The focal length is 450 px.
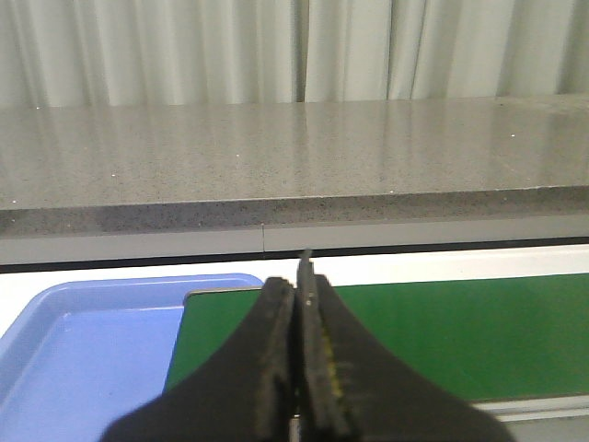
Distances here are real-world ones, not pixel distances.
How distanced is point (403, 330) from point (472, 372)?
0.207ft

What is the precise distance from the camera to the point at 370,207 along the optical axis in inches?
23.61

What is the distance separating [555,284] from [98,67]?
3.167 feet

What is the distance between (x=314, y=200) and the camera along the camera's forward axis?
1.933ft

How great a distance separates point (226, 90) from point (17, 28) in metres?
0.46

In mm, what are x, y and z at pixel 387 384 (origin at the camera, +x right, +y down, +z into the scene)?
(13, 26, 65)

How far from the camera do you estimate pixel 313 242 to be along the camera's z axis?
0.62 meters

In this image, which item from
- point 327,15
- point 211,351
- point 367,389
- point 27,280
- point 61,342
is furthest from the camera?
point 327,15

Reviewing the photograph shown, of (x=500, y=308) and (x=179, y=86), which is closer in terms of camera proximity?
(x=500, y=308)

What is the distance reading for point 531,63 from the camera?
1052 millimetres

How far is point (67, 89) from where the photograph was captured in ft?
3.38

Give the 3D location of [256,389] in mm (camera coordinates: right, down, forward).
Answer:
(-5, 26, 63)

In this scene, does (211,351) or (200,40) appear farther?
(200,40)

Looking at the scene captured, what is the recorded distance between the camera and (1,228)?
0.57 m

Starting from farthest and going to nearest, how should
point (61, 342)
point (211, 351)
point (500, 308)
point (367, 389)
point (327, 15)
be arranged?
point (327, 15), point (61, 342), point (500, 308), point (211, 351), point (367, 389)

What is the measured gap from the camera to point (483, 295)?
0.44 m

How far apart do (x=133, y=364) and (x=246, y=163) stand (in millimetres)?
348

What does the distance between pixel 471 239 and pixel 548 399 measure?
32.7 centimetres

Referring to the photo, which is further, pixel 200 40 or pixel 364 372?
pixel 200 40

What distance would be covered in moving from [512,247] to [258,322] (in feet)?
2.14

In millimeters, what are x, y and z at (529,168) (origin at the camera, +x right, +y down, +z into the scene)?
(345, -49, 673)

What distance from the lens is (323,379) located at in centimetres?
6.7

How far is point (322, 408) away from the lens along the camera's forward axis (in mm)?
60
